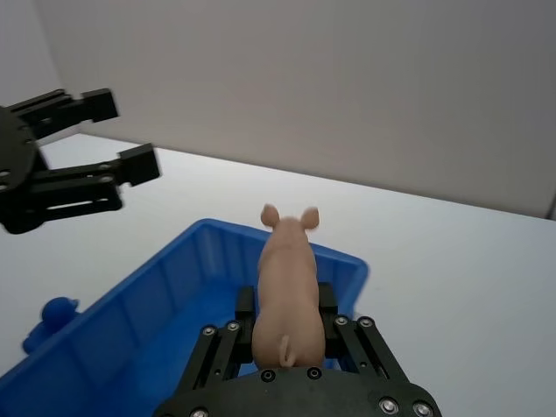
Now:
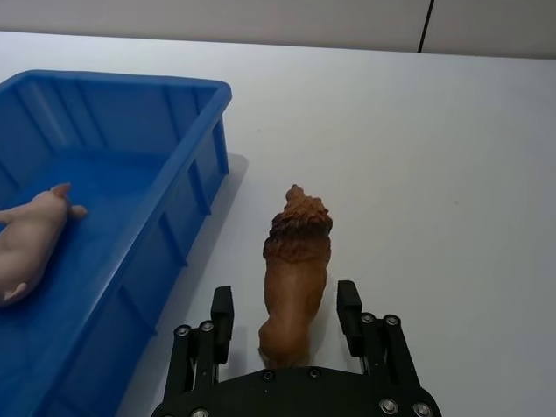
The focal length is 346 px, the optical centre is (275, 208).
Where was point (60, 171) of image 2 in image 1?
[207, 298]
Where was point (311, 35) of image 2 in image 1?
[432, 188]
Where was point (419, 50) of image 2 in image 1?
[548, 217]
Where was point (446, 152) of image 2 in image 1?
out of view
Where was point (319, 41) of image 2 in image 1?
[439, 194]
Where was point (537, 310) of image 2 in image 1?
out of view
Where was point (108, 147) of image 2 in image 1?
[247, 283]
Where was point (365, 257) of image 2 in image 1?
out of view
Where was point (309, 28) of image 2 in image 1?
[431, 182]
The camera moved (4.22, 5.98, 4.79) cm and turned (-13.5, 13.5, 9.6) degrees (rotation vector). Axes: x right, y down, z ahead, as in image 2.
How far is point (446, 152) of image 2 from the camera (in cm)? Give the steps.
Match in image 1: out of view, so can't triangulate
Estimated depth ≈ 30.5 cm
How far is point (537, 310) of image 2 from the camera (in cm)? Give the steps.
Match in image 1: out of view, so can't triangulate
Estimated depth ≈ 20.0 cm
